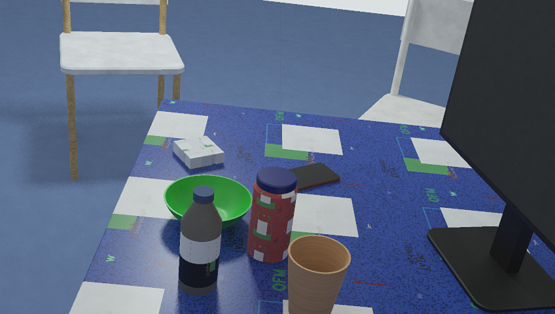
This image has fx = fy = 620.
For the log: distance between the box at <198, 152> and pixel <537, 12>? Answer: About 67.9 centimeters.
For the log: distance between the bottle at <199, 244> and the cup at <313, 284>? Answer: About 17.0 centimeters.
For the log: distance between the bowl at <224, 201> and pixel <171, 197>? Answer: About 10.1 centimeters.
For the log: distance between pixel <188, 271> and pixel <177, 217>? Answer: About 15.5 centimeters.
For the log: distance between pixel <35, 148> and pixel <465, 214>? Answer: About 192.7 centimeters.
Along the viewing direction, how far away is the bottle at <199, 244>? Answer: About 87.8 centimeters.
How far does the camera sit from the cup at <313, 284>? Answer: About 84.4 centimeters.
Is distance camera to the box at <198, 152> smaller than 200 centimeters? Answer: Yes.
